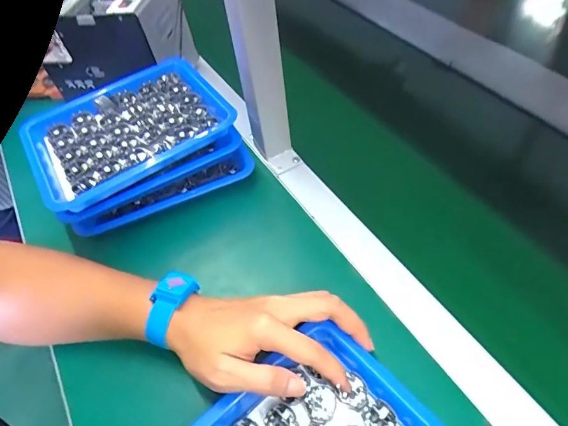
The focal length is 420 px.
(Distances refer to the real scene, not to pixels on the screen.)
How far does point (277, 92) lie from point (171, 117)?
0.426 feet

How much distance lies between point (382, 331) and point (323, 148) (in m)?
0.289

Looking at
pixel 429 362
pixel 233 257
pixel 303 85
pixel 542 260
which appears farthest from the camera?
pixel 303 85

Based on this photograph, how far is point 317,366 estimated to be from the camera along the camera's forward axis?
1.062ft

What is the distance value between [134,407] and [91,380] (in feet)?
0.168

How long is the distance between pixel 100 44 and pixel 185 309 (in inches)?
16.21

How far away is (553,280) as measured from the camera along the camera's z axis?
393 millimetres

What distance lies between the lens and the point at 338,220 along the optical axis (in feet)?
1.602

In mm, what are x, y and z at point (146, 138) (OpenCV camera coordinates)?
(-159, -86, 479)

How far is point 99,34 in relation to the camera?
1.840ft

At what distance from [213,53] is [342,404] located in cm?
56.4

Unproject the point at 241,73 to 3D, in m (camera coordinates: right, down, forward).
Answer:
(-0.047, -0.155, 0.461)

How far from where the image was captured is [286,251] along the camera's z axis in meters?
0.482

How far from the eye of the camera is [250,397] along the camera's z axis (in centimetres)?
36.4

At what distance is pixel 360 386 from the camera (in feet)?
1.124

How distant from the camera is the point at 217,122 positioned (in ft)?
1.570

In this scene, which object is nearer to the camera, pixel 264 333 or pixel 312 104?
pixel 264 333

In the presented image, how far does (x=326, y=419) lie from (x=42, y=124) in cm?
45.9

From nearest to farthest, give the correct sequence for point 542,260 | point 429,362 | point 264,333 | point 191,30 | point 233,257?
point 264,333
point 429,362
point 542,260
point 233,257
point 191,30

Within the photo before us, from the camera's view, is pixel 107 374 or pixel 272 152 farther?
pixel 272 152

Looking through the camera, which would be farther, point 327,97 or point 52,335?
point 327,97

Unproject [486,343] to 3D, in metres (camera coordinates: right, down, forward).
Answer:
(0.182, 0.117, 0.374)

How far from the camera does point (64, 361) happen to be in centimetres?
39.9
